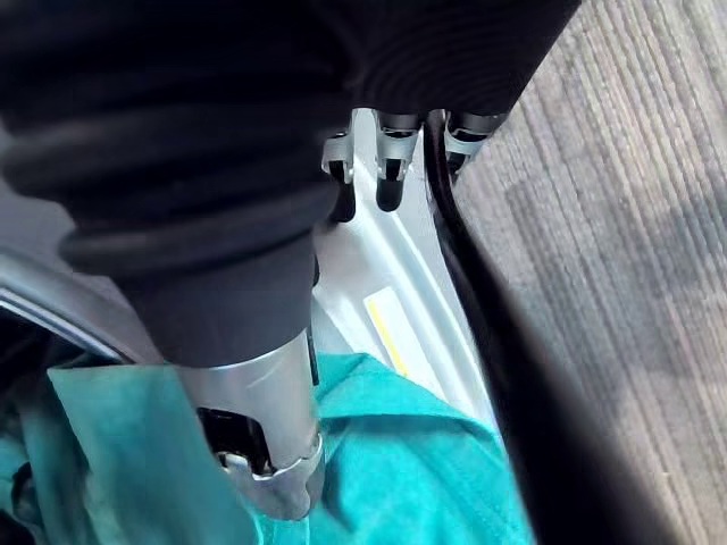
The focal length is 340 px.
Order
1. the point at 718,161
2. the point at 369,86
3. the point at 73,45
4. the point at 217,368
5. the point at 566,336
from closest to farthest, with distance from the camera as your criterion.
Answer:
the point at 73,45
the point at 217,368
the point at 369,86
the point at 718,161
the point at 566,336

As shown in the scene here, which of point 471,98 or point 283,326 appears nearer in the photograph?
point 283,326

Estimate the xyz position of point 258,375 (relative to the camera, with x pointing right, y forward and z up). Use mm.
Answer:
(-17, 61, -16)

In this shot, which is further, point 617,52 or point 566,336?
point 566,336

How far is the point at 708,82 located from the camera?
0.233 meters

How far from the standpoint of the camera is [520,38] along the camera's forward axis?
0.075 meters

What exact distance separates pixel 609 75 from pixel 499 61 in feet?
0.862

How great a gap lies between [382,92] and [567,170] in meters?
0.267

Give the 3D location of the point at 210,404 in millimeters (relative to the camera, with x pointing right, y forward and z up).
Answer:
(-27, 64, -22)

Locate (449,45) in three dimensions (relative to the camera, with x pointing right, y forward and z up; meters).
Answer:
(0.020, 0.071, 0.049)

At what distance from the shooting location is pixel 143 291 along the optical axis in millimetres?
54

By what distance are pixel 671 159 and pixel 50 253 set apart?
1.215 ft

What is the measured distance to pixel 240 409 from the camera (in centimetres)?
6.3

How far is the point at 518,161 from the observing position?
0.299 m

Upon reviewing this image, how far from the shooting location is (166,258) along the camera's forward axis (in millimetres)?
49

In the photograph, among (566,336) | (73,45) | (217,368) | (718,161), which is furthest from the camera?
(566,336)

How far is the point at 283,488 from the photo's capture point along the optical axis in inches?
2.85

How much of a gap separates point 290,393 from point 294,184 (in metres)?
0.039

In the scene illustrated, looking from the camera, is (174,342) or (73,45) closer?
(73,45)

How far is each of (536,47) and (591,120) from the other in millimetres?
250

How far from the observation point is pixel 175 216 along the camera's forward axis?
0.155ft

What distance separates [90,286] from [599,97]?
34.7 centimetres

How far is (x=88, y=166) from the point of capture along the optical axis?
0.147ft
